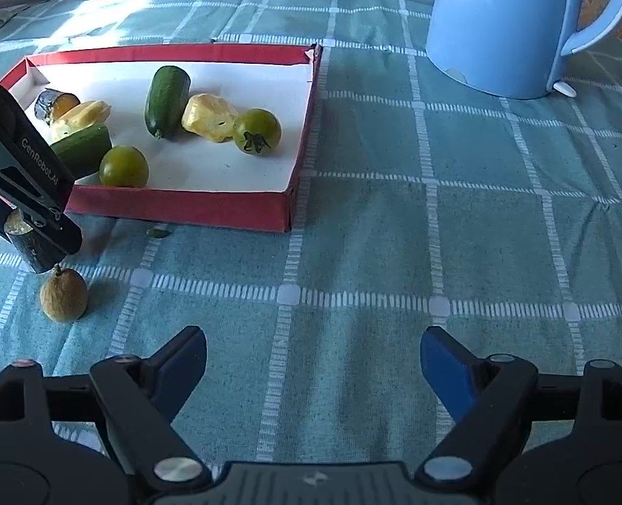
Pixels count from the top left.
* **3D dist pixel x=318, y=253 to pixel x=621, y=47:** 606 mm
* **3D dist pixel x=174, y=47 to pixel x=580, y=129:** 397 mm
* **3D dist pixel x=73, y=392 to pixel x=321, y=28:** 490 mm
